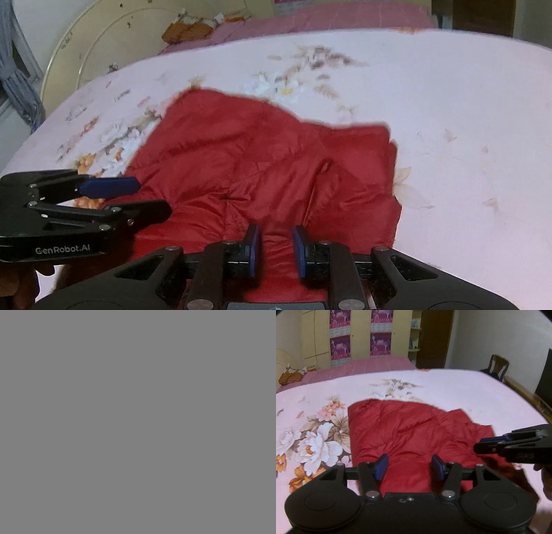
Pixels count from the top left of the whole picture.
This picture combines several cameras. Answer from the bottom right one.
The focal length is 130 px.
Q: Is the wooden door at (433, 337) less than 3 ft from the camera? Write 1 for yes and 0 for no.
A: 0
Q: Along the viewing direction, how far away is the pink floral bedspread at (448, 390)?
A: 1.5 ft.
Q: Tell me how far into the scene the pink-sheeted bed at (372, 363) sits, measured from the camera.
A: 5.0 ft.
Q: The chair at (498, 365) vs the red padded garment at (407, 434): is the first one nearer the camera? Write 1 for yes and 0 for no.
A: 0
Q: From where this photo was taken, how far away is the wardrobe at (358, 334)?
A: 5.5 ft.
